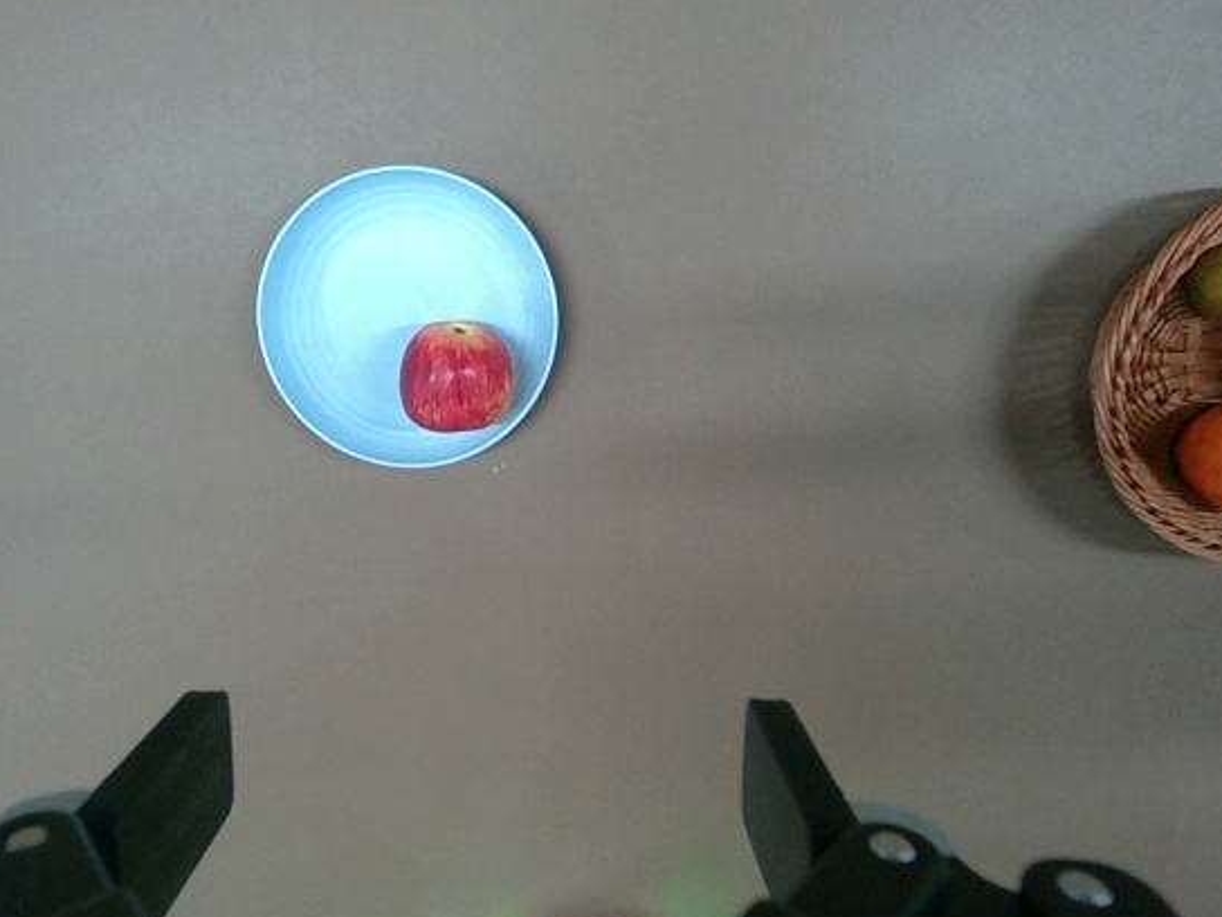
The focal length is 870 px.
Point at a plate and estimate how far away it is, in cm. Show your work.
Position in the image: (360, 275)
Opposite edges: (257, 318), (558, 318)
Apparent size = 558 − 257 = 301 px
Physical size ≈ 20.0 cm
Depth = focal length × physical size ÷ apparent size = 870 × 20.0 ÷ 301 = 57.8 cm
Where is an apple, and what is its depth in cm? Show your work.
Position in the image: (461, 376)
Opposite edges: (400, 376), (513, 376)
Apparent size = 513 − 400 = 113 px
Physical size ≈ 7.0 cm
Depth = focal length × physical size ÷ apparent size = 870 × 7.0 ÷ 113 = 53.9 cm
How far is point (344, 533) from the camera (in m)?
0.630
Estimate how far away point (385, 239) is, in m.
0.578
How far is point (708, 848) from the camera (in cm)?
67.8
